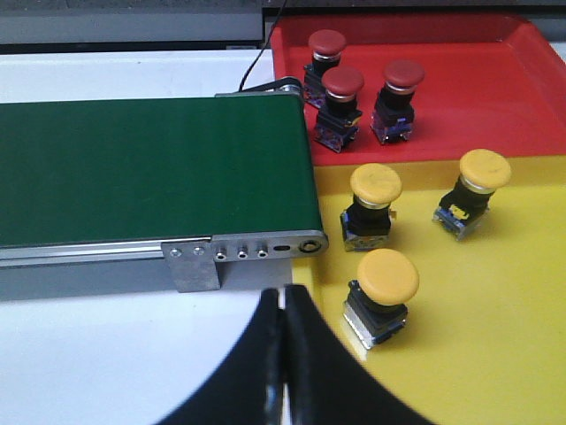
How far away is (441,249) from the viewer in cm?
37.1

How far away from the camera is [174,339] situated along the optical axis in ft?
1.061

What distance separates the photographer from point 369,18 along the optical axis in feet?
1.769

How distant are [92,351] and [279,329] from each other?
279mm

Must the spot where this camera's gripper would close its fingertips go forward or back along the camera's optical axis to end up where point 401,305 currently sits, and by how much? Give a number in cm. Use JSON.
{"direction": "forward", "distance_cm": 17.7}

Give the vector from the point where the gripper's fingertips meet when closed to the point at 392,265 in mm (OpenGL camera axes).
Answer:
(66, -7, -154)

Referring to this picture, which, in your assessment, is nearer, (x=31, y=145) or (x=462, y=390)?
(x=462, y=390)

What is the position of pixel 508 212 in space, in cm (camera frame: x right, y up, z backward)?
(20.2, -0.8, -39.7)

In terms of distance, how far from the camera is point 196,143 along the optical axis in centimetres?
35.1

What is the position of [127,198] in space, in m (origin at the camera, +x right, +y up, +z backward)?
(-0.114, 0.003, -0.314)

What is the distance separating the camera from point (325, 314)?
0.334m

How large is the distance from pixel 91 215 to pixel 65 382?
117 millimetres

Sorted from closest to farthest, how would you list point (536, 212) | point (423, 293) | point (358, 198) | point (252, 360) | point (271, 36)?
point (252, 360) → point (358, 198) → point (423, 293) → point (536, 212) → point (271, 36)

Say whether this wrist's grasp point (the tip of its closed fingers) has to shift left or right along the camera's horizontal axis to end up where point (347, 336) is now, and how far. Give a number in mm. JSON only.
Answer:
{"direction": "right", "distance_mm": 45}

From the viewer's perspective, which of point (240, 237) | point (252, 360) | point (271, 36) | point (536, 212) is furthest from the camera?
point (271, 36)

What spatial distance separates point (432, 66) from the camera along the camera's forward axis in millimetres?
540

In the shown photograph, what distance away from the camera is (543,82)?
50.3cm

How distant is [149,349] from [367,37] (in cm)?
44.8

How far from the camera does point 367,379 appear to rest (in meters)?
0.072

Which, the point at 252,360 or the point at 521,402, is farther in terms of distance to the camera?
the point at 521,402

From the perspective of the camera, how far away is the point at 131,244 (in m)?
0.294

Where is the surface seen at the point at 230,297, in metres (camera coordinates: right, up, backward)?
(-0.044, -0.075, -0.346)

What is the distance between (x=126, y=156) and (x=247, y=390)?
0.997 ft

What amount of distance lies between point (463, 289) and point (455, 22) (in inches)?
14.44

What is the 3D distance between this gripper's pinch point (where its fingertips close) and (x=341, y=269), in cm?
24.7

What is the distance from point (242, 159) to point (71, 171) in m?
0.129
